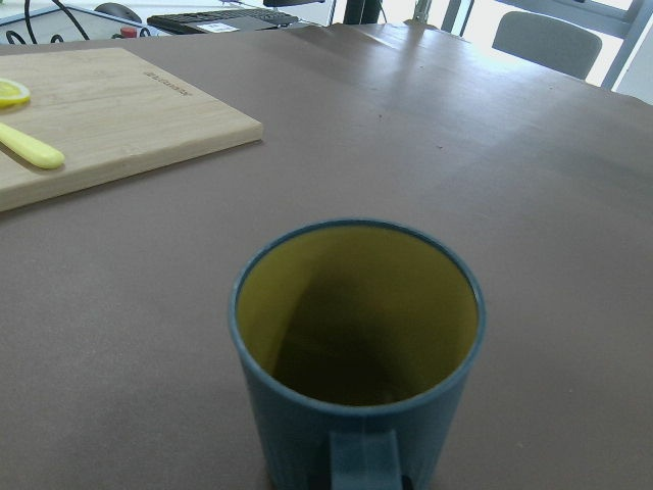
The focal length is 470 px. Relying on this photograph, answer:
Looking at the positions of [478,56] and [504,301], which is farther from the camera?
[478,56]

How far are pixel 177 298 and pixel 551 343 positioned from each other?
0.795 ft

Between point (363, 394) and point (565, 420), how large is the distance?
125 mm

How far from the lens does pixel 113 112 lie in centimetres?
42.2

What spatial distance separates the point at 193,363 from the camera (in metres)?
0.243

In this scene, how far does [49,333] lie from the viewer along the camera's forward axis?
9.42 inches

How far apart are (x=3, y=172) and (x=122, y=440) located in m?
0.215

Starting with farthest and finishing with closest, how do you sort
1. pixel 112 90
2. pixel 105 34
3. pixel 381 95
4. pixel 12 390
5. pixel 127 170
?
pixel 105 34 > pixel 381 95 > pixel 112 90 > pixel 127 170 > pixel 12 390

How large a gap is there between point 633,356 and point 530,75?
0.879m

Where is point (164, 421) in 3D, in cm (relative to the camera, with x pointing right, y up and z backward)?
(-7.3, -7.8, -21.4)

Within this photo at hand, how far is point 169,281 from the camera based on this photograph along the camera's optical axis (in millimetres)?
288

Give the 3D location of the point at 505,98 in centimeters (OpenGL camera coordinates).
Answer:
(30.9, 25.9, -82.2)

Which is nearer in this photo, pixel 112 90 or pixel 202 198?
pixel 202 198

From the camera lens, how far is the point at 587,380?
29.4 cm

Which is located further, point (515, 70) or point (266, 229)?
point (515, 70)

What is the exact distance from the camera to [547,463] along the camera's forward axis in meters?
0.238

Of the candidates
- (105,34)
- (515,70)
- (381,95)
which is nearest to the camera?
(381,95)

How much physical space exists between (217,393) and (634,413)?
24.1cm

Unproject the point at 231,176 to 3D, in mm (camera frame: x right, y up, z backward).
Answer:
(-82, 62, -408)

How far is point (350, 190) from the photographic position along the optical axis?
0.433 meters

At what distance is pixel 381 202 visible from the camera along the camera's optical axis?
1.394 feet

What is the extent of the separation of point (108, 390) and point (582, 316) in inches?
12.40

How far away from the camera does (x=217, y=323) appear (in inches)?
10.57
